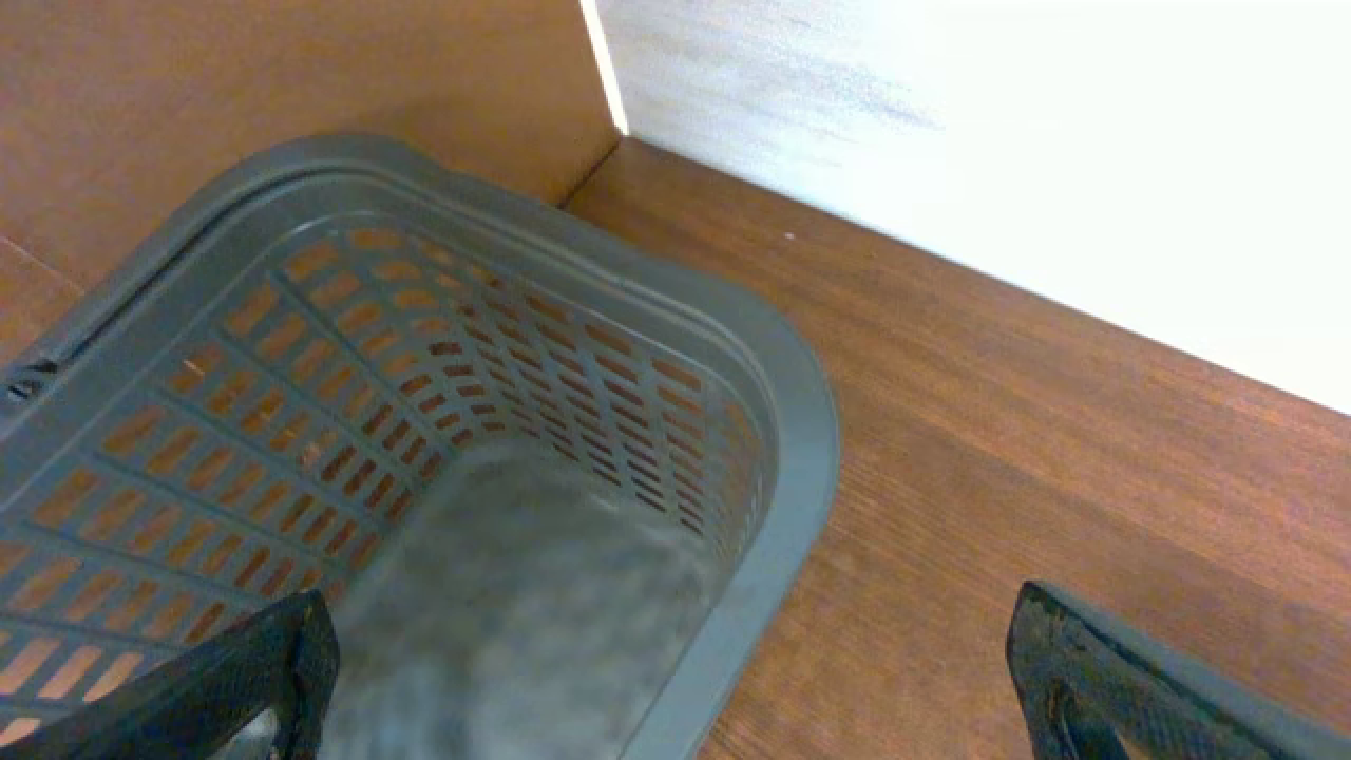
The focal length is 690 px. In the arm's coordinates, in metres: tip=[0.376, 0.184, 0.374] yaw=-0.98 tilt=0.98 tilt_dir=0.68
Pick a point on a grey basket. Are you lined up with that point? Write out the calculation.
Grey basket: at (368, 319)
Going straight down, the gripper lands at: (720, 695)
Error right in the picture ≈ -0.207 m
Error up in the picture ≈ 0.207 m
Picture right, in the arm's axes = (cos(yaw), sin(yaw)) = (cos(-0.98), sin(-0.98)) = (0.557, -0.830)
Picture up, in the arm's axes = (-sin(yaw), cos(yaw)) = (0.830, 0.557)
Move = error right × picture right + error up × picture up = -0.207 × (0.557, -0.830) + 0.207 × (0.830, 0.557) = (0.057, 0.287) m
Target = tip + move = (0.376, 0.184) + (0.057, 0.287) = (0.433, 0.471) m
Distance to move = √(0.057² + 0.287²) = 0.293 m
Lined up (within 0.02 m)? 0.293 ≥ 0.02, so no
